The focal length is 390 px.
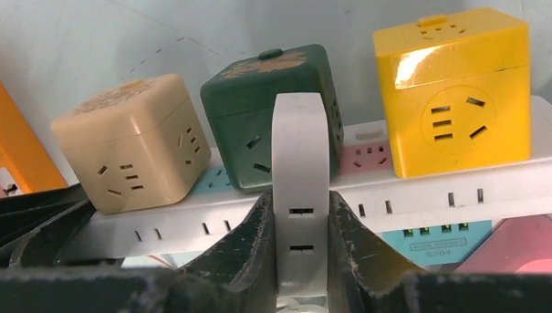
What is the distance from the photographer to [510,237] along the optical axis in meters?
0.197

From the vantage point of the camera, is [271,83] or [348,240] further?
[271,83]

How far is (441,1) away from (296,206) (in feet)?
0.583

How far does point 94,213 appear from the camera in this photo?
23.3 centimetres

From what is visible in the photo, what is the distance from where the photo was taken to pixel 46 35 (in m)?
0.306

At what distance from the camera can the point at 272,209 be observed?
130mm

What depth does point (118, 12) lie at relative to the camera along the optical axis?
286 mm

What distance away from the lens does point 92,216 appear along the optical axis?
23.1 cm

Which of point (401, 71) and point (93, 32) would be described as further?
point (93, 32)

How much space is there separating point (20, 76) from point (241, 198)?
9.22 inches

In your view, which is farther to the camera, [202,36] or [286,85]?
[202,36]

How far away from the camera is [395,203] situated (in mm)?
186

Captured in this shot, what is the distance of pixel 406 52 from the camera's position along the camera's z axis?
0.156 metres

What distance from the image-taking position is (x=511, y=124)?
159 millimetres

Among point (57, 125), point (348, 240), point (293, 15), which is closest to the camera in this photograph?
point (348, 240)

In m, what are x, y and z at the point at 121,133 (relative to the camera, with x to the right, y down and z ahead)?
(-0.076, -0.011, 0.199)

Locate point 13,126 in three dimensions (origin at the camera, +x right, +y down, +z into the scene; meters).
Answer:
(-0.205, -0.024, 0.320)

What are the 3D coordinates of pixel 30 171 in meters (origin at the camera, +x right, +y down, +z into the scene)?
(-0.190, 0.011, 0.316)

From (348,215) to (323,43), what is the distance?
16.4cm

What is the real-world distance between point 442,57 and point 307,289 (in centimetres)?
10.4

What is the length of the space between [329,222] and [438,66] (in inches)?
3.20

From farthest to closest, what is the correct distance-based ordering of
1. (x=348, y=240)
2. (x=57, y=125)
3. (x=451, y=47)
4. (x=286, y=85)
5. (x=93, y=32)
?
(x=93, y=32)
(x=57, y=125)
(x=286, y=85)
(x=451, y=47)
(x=348, y=240)

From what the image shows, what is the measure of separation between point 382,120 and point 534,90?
93mm
